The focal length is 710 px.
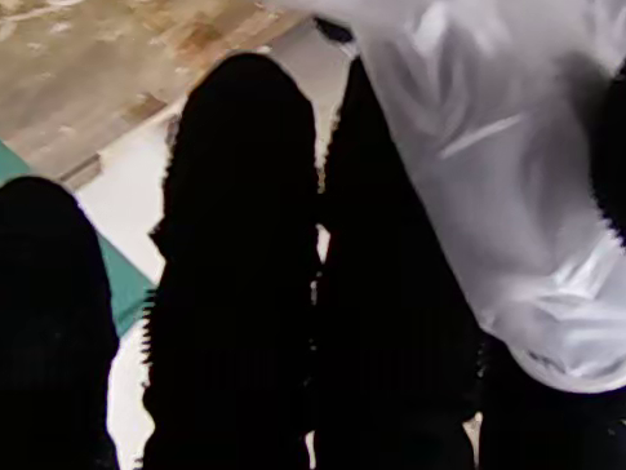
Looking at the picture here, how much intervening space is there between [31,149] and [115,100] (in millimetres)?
77

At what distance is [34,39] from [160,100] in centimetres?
26.3

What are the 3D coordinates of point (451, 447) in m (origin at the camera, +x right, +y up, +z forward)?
(0.018, -0.028, 0.092)

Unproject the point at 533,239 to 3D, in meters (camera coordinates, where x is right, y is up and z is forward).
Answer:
(0.030, -0.001, 0.092)

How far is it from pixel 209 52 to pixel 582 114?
59.1 centimetres

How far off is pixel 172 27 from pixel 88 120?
0.330 ft

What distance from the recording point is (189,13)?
525 mm

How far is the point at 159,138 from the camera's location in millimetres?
800

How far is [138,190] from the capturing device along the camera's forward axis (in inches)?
30.40

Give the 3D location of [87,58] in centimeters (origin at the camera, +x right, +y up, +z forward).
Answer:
(-14.3, 11.3, 46.7)

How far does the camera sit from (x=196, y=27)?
1.842 ft

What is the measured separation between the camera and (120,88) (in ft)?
1.826

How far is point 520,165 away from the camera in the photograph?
90mm

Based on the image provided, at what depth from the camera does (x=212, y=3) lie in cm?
53.4

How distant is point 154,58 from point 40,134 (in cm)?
10.2

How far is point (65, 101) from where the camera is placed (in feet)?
1.630

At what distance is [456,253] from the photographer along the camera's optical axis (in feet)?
0.313
